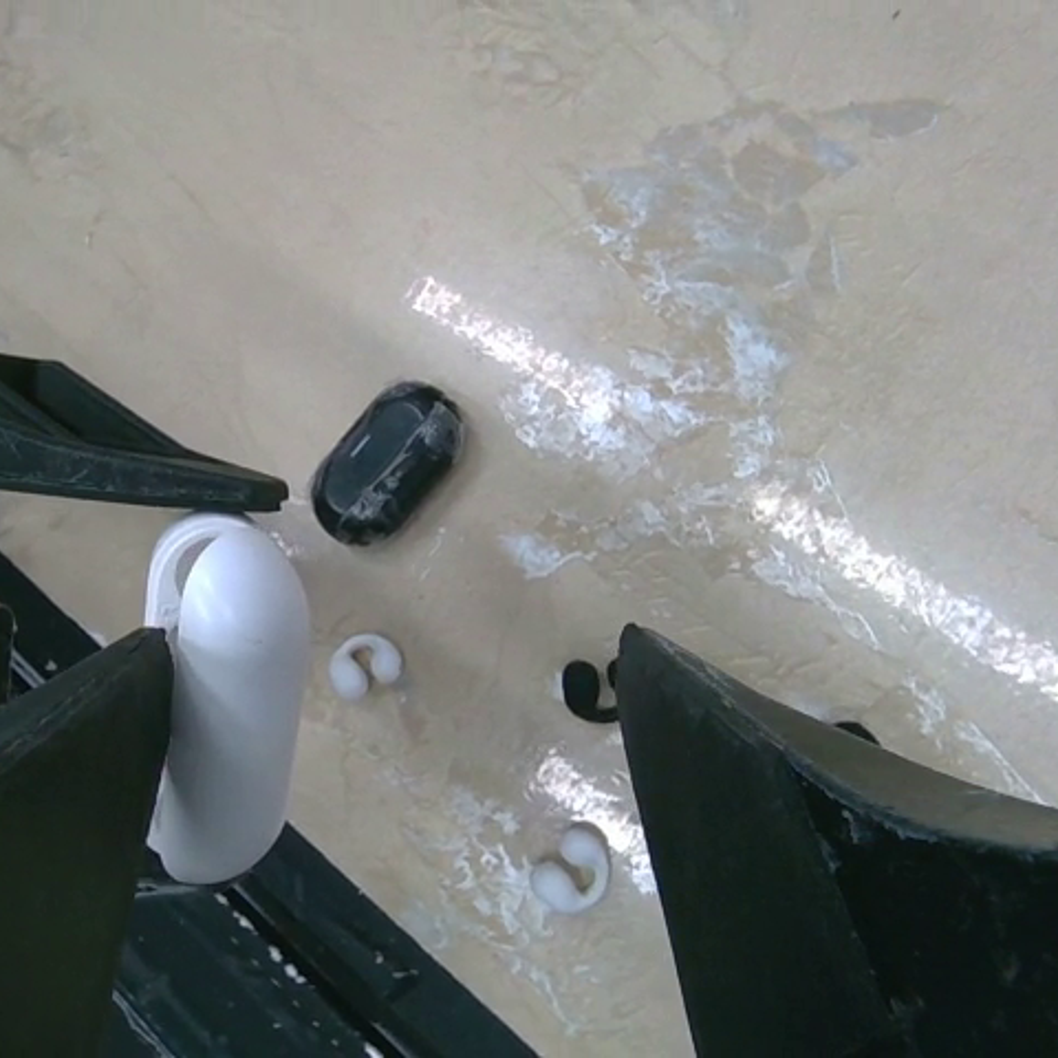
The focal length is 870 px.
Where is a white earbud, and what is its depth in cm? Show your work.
Pixel: (344, 671)
Opposite edges: (331, 678), (397, 648)
Apparent span = √((397 - 331)² + (678 - 648)²) = 72 px
Physical span ≈ 2.7 cm
Depth = focal length × physical span / apparent span = 870 × 2.7 / 72 = 32.6 cm
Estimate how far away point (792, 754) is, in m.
0.088
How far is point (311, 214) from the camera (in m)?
0.363
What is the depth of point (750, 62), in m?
0.304
